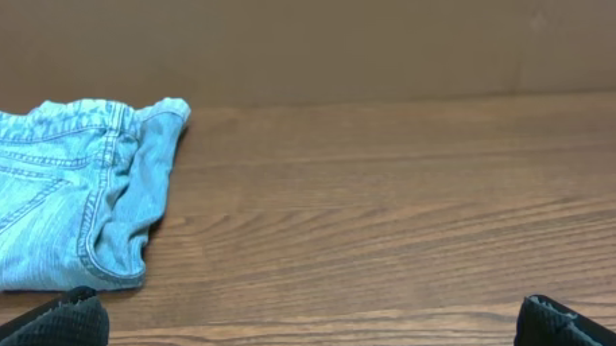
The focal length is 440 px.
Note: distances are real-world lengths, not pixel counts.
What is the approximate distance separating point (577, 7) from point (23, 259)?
67.8cm

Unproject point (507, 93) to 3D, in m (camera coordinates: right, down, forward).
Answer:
(0.296, -0.118, 0.640)

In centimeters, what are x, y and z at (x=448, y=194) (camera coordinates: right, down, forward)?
(13.7, 2.1, 42.6)

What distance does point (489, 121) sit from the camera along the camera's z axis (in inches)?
22.22

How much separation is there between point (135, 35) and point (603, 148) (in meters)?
0.580

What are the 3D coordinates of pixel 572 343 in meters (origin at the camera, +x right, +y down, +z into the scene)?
(0.046, 0.030, 0.077)

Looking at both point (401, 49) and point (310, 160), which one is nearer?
point (310, 160)

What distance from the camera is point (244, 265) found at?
348 mm

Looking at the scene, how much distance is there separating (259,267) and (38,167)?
0.252 metres

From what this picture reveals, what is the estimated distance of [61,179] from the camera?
1.344ft

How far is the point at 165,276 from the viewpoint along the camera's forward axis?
33.9 cm

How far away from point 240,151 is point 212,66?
0.148 meters

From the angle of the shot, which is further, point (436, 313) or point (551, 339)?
point (436, 313)

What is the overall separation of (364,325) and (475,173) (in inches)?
9.27

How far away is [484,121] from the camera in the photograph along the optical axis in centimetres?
56.5

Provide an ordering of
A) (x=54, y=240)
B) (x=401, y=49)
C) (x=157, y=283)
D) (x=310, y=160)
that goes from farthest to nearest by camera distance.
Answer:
(x=401, y=49), (x=310, y=160), (x=157, y=283), (x=54, y=240)

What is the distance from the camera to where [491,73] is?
61.8 centimetres

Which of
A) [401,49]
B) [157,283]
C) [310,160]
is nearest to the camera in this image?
[157,283]

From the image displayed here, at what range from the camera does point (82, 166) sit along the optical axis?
42.6 cm

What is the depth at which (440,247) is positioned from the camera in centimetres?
36.2

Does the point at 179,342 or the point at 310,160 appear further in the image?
the point at 310,160

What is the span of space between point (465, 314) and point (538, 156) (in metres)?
0.261

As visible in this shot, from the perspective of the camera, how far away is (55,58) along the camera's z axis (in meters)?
0.561
